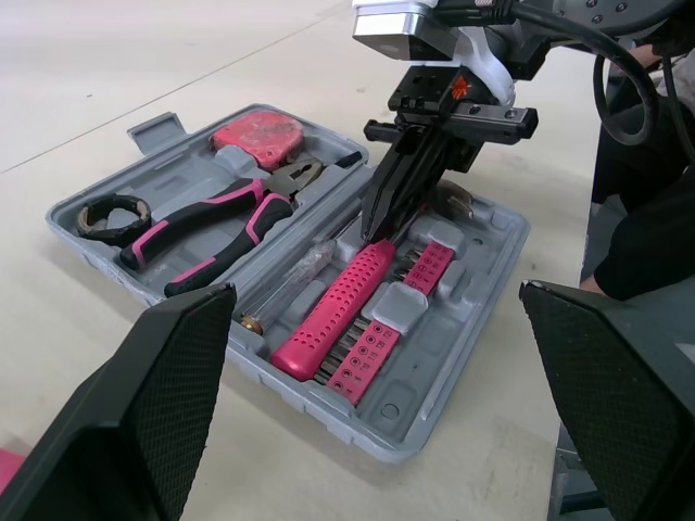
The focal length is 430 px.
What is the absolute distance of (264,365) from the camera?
194 millimetres

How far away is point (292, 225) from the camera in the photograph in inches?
10.53

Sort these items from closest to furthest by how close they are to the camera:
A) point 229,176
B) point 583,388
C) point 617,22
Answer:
point 583,388, point 617,22, point 229,176

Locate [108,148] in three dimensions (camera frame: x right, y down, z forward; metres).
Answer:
(-0.192, -0.092, 0.339)

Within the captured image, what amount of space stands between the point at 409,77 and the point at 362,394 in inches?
6.81

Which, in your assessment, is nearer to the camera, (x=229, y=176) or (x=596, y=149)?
(x=229, y=176)

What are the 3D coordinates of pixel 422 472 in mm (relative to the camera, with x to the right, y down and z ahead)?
(33, 94, 189)

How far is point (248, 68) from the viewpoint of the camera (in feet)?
1.541

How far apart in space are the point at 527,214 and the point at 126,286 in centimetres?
28.3

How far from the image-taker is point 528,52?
24.0cm

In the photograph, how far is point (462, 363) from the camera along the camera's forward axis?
0.208 meters

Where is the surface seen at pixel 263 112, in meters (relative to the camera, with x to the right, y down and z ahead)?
(-0.069, -0.123, 0.349)

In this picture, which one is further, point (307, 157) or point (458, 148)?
point (307, 157)

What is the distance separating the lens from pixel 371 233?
241 mm

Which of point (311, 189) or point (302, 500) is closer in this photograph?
point (302, 500)

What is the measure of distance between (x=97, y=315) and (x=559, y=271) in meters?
0.288

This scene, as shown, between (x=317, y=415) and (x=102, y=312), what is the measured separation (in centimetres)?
13.4

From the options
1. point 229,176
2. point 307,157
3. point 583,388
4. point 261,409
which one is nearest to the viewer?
point 583,388

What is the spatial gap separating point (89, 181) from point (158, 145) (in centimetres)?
5.8

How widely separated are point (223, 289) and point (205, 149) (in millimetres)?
261

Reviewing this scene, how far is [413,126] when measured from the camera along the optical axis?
9.59 inches

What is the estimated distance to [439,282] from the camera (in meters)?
0.248

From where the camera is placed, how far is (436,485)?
0.186 m
